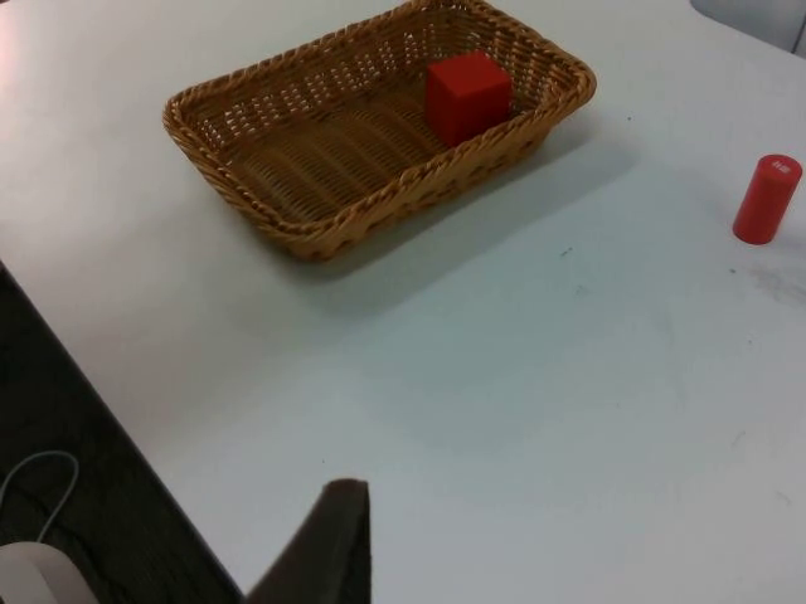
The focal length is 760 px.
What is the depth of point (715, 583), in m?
0.392
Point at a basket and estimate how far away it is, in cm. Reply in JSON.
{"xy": [314, 233], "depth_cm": 48.9}
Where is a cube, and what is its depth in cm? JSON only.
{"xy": [467, 95], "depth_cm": 56.9}
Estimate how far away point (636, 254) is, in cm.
55.0
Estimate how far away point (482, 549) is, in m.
0.406
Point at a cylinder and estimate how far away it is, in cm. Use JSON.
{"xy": [767, 199], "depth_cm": 52.4}
